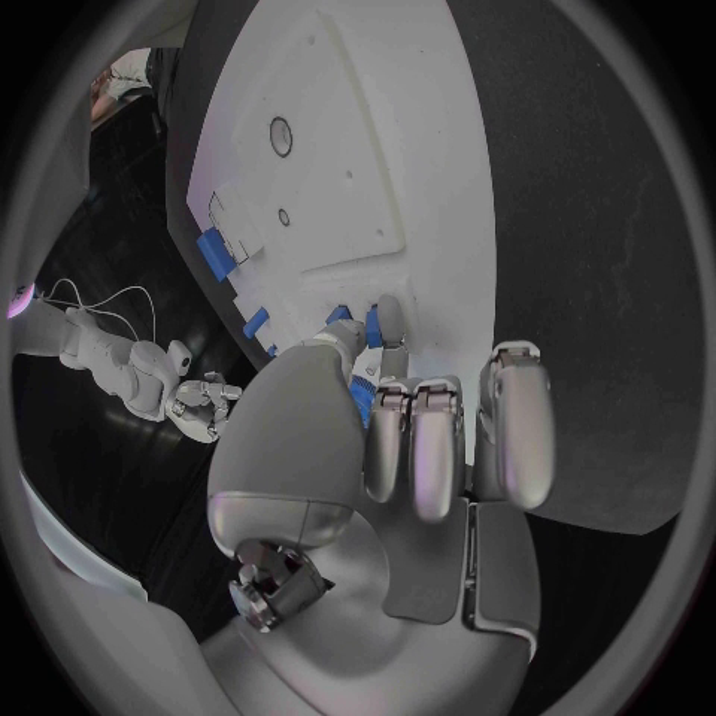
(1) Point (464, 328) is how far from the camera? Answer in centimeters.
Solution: It's about 11.9 centimeters away.
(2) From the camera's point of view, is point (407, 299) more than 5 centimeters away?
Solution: yes
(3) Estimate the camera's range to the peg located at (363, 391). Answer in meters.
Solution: About 0.226 meters.
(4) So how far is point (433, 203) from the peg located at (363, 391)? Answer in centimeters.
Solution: Straight line: 17.0 centimeters.
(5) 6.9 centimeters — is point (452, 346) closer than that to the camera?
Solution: no
